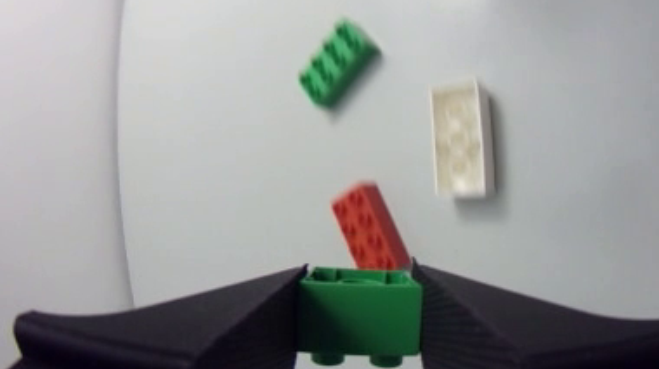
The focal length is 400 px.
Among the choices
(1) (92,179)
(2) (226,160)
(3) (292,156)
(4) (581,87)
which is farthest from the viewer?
(1) (92,179)

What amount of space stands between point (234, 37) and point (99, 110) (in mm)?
429

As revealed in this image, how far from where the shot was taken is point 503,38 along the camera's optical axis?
8.45 inches

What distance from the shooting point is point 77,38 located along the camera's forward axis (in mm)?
635

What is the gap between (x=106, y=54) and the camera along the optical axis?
26.99 inches

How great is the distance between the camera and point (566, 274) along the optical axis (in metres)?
0.192

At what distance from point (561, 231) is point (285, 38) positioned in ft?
0.920

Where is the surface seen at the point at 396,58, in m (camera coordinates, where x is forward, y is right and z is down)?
(0.268, 0.047, -0.090)

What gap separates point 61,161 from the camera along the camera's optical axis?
0.586m

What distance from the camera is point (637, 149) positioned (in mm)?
165

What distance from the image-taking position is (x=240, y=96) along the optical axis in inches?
15.38

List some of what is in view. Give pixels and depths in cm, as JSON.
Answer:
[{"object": "small green square plastic brick", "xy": [361, 321], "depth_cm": 9.6}]

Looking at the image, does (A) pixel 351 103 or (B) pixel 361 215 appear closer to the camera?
(B) pixel 361 215

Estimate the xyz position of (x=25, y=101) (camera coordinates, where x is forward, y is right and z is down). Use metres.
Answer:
(0.541, -0.552, -0.141)

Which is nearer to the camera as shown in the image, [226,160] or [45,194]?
[226,160]

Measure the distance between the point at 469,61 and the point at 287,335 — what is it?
0.208 meters

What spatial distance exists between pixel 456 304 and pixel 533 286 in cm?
17.1

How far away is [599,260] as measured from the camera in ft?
0.588
